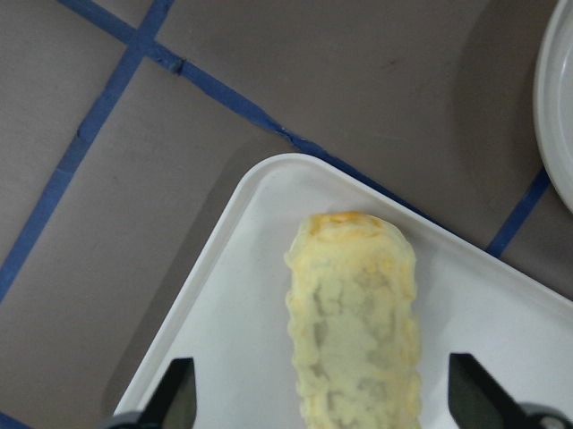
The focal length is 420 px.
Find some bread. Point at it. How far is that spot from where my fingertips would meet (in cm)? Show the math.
Where the fingertips would meet: pixel (318, 364), depth: about 16.0 cm
Bread: pixel (353, 325), depth: about 20.6 cm
Ahead = object depth - fingertip depth = 20.6 - 16.0 = 4.6 cm
Right of the fingertips: about 2.0 cm
Down from the fingertips: about -0.2 cm
Total distance = sqrt(ahead^2 + right^2 + down^2) = sqrt(4.6^2 + 2.0^2 + (-0.2)^2) = 5.0 cm
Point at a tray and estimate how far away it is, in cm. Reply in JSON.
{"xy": [478, 307], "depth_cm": 25.4}
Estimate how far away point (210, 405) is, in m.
0.254
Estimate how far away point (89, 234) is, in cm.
23.9
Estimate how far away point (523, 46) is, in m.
0.236
